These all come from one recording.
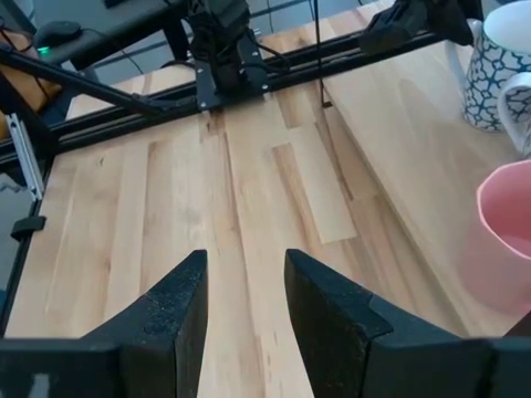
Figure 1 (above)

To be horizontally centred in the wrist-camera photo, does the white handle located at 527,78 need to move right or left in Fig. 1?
left
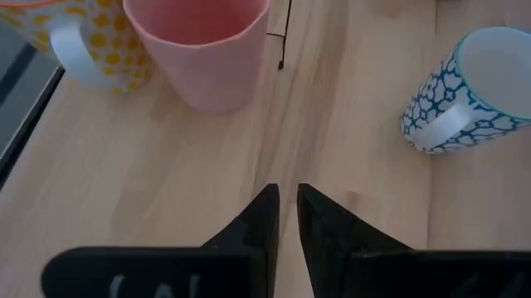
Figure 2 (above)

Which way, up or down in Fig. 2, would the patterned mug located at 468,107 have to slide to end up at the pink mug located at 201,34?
up
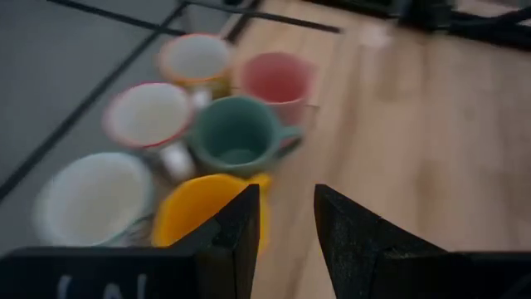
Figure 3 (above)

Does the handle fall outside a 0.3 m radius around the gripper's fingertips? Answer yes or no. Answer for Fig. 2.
no
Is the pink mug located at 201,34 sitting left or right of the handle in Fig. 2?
left
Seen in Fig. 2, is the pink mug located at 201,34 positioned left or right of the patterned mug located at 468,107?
left
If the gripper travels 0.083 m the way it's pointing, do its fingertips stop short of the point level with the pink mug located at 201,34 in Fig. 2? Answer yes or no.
yes
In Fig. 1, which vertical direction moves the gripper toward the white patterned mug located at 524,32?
up
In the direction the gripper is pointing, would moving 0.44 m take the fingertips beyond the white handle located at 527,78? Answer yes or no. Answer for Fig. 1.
yes
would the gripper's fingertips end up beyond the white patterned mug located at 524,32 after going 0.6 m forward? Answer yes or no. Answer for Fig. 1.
yes
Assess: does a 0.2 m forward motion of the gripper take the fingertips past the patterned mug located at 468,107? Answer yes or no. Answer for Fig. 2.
yes
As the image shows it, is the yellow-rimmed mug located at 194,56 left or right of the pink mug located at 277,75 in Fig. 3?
left
